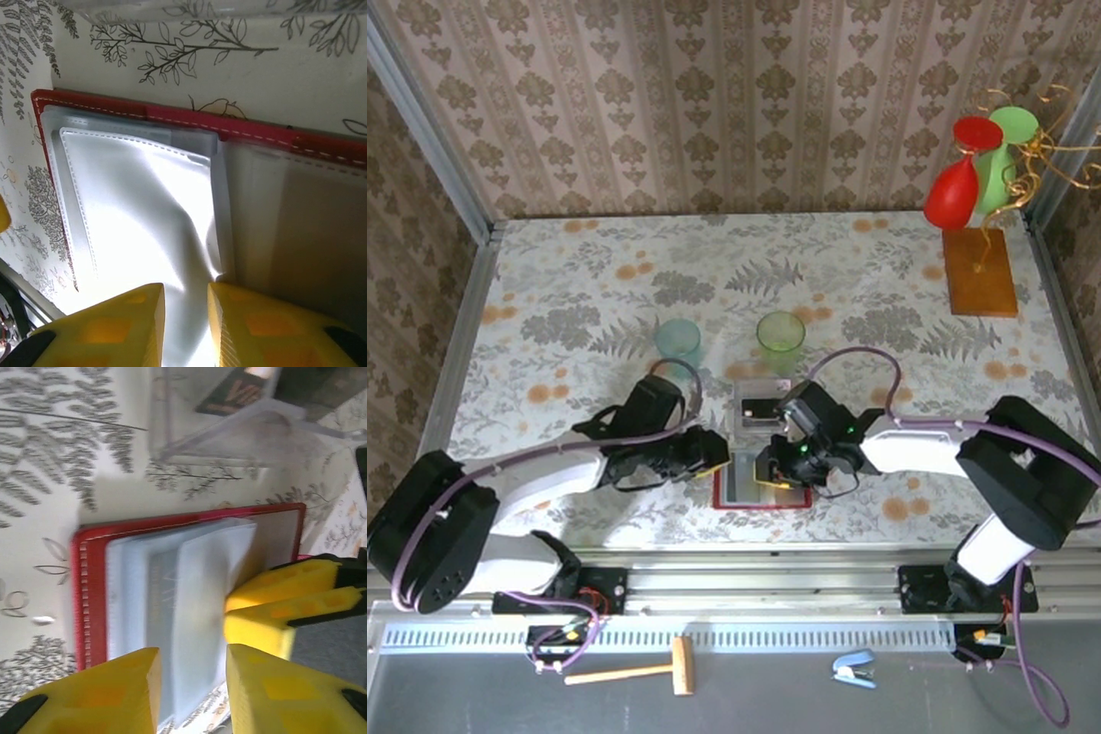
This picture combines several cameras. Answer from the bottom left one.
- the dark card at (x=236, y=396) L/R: right
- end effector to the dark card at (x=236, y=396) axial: 0.06 metres
